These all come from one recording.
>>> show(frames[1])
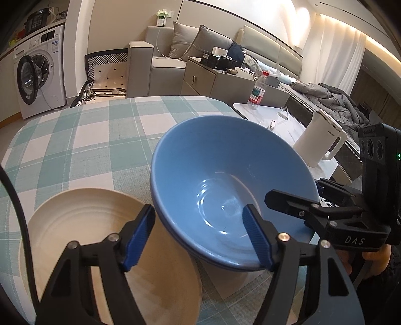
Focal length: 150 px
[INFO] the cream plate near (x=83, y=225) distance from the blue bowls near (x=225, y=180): 19cm.
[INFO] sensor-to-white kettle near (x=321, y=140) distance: 46cm.
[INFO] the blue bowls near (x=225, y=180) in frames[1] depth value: 20cm.
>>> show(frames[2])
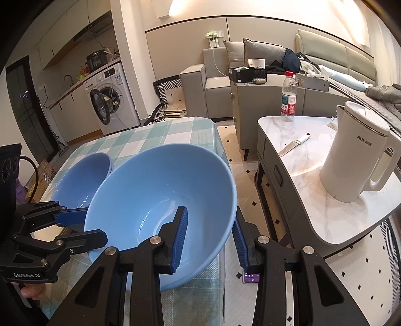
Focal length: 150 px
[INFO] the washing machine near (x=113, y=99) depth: 138cm.
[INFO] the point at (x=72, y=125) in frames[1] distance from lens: 25cm.
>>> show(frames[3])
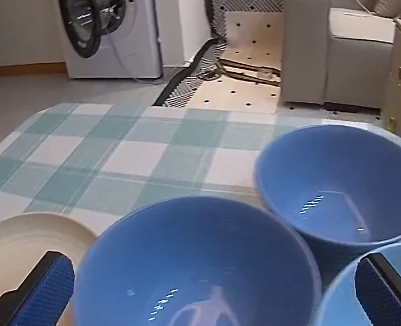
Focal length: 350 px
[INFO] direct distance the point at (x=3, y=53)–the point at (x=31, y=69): 31cm.
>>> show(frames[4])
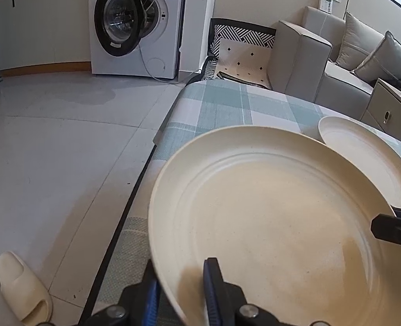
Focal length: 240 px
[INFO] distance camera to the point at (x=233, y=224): 15cm.
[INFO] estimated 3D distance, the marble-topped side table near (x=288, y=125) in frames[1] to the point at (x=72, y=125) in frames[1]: 101cm.
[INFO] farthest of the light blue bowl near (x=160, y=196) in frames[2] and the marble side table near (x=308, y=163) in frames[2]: The marble side table.
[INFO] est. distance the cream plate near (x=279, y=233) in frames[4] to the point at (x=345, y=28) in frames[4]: 196cm.
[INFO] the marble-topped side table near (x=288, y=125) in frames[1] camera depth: 80cm.
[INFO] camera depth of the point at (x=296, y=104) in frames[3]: 147cm.
